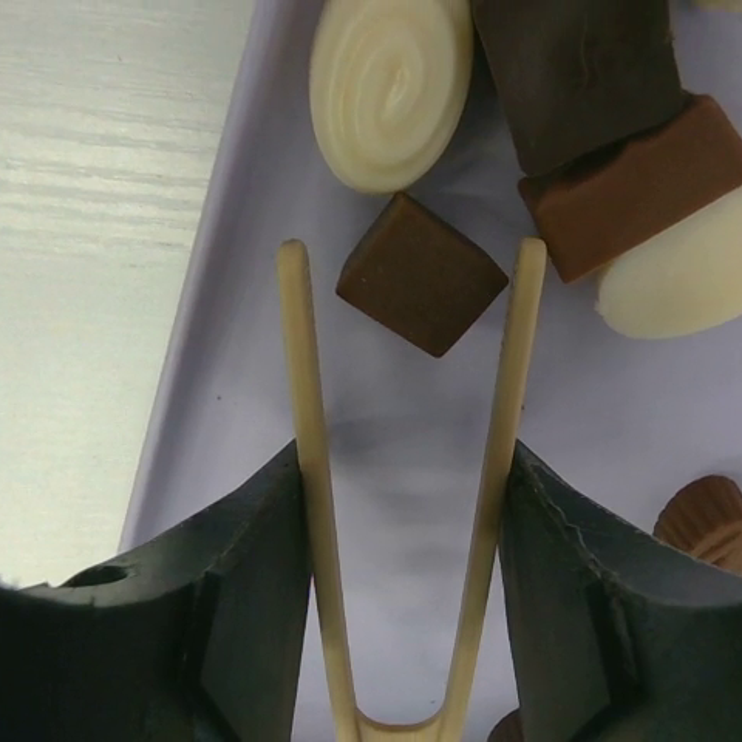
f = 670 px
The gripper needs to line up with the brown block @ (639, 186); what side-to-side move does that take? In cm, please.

3.9cm right, more or less.

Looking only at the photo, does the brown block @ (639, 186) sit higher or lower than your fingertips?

In the photo, the brown block @ (639, 186) appears higher than the fingertips.

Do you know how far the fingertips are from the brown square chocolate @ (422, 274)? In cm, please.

Close to 4.6cm.

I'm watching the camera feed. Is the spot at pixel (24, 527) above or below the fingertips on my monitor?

The spot at pixel (24, 527) appears below the fingertips in the shot.

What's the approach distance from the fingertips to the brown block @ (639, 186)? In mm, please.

That'd be 11mm.

